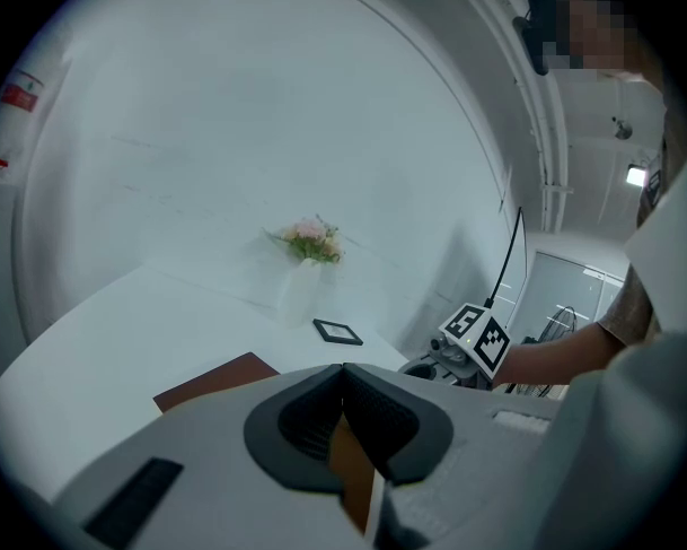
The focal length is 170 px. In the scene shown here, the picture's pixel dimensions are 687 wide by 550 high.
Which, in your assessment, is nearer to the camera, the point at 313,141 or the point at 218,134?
the point at 218,134

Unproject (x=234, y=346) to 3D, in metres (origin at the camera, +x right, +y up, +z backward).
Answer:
(-0.216, -0.141, -0.289)

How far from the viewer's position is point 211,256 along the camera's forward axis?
0.400 m

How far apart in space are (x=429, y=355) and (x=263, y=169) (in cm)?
56.6

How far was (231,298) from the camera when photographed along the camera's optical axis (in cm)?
44.8

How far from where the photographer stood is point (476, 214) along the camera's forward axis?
3.322 ft

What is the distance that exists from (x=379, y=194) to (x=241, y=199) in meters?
0.461

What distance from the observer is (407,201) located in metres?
0.666

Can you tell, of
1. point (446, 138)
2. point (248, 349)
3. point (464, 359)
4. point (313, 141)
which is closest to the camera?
point (464, 359)

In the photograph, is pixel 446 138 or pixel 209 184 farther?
pixel 446 138

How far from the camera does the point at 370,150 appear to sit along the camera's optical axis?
523mm

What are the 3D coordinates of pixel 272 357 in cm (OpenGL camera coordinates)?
(-14.9, -17.3, -32.1)

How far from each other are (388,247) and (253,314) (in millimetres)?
550

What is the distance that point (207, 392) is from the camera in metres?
0.137

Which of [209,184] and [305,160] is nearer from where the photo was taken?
[209,184]

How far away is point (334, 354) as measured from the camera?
450 millimetres

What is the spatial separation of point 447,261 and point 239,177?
1092 millimetres

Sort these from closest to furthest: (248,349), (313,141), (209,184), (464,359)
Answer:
(464,359) < (248,349) < (209,184) < (313,141)

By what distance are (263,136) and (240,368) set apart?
0.544 m

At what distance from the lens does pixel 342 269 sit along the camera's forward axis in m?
0.609

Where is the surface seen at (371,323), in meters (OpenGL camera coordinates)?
(0.131, -0.227, -0.770)

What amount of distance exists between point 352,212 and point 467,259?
1.044 metres

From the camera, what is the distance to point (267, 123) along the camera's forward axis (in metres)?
0.358
